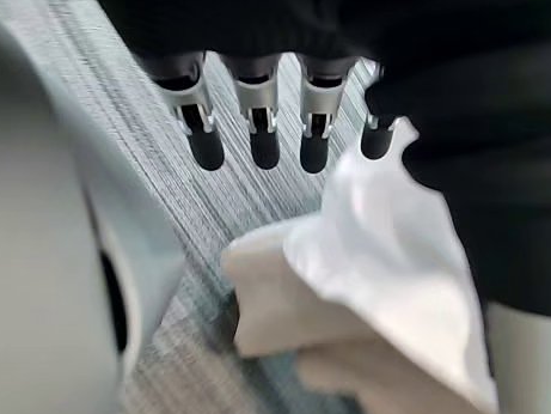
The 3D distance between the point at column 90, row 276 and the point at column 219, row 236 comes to 0.413 metres.
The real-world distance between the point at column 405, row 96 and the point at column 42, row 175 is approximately 0.101 metres.
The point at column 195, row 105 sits 0.132 metres from the camera.
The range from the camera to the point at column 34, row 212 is 0.103 metres.
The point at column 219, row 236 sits 0.530 metres from the camera.
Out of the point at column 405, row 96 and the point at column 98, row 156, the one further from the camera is the point at column 98, row 156.
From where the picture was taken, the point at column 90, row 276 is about 0.119 metres away.
